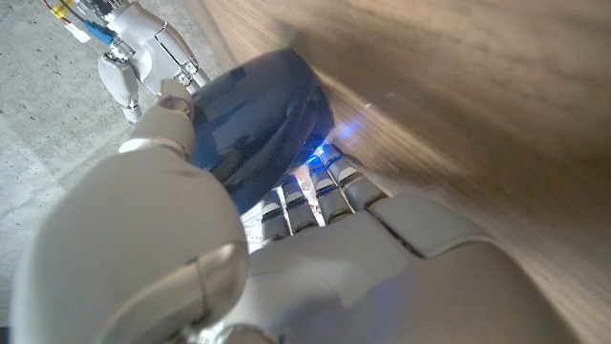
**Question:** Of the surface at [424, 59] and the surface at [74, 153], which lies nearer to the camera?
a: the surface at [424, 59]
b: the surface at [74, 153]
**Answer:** a

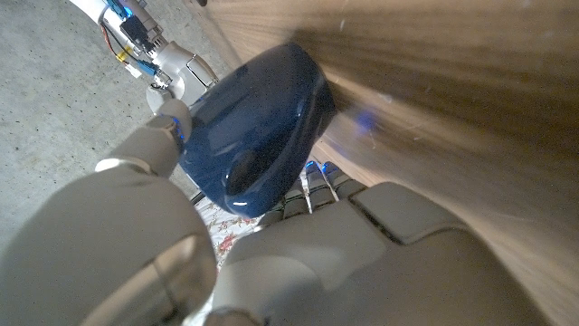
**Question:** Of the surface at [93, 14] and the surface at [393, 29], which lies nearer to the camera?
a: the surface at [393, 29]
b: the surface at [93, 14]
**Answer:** a

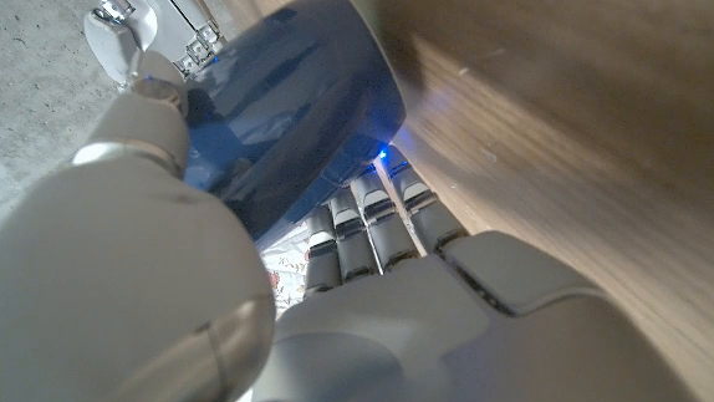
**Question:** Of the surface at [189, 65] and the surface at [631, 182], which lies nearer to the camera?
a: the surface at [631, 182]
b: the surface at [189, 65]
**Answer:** a

